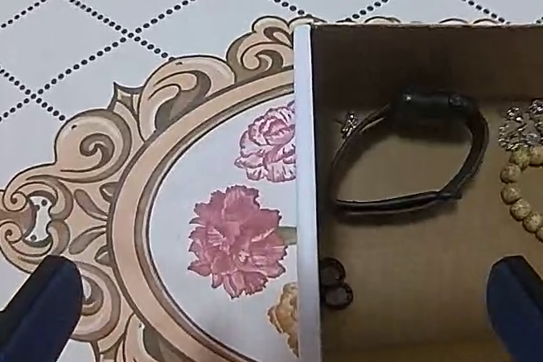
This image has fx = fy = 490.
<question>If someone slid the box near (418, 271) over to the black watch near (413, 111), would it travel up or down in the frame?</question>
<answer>up</answer>
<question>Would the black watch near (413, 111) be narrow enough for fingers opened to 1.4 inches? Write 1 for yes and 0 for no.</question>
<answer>0</answer>
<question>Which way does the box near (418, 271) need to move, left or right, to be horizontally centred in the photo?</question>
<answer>left</answer>
